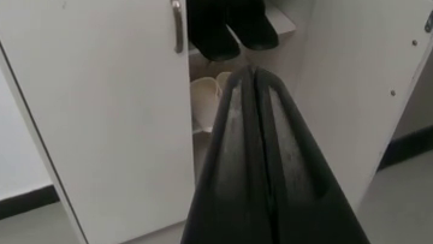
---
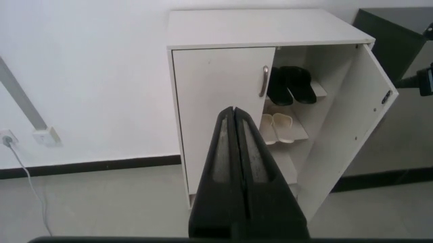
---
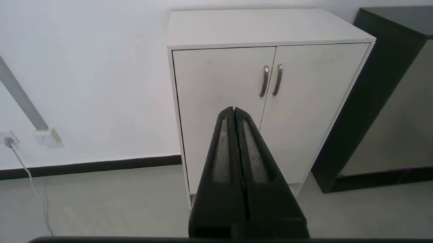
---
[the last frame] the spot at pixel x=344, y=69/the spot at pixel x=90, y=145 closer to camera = spot at pixel x=344, y=69
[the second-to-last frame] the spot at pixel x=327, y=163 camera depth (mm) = 759
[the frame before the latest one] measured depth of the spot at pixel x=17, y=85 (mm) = 762
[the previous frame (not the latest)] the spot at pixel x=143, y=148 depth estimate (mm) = 1057
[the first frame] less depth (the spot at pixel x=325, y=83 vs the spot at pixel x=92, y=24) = spot at pixel x=92, y=24
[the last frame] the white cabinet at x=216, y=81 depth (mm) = 534
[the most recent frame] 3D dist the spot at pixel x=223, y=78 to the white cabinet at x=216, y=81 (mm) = 18
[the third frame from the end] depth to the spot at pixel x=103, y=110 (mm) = 580
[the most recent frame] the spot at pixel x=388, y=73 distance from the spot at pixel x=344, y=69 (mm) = 202
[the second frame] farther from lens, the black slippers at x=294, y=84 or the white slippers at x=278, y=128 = white slippers
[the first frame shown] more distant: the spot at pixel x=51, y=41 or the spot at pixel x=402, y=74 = spot at pixel x=402, y=74
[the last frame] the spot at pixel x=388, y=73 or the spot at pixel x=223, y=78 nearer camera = spot at pixel x=223, y=78
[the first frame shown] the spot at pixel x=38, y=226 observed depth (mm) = 1040
